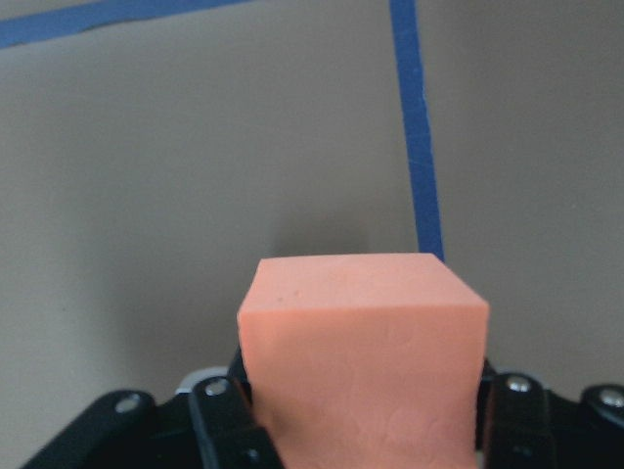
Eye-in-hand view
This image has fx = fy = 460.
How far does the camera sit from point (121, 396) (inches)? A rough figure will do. Approximately 4 inches.
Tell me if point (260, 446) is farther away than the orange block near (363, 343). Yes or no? No.
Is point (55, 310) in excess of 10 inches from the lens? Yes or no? No.
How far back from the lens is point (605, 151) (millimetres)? Approximately 182 millimetres.
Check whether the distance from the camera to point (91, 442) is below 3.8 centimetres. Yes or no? No.
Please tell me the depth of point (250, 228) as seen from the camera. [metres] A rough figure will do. Approximately 0.19 metres.
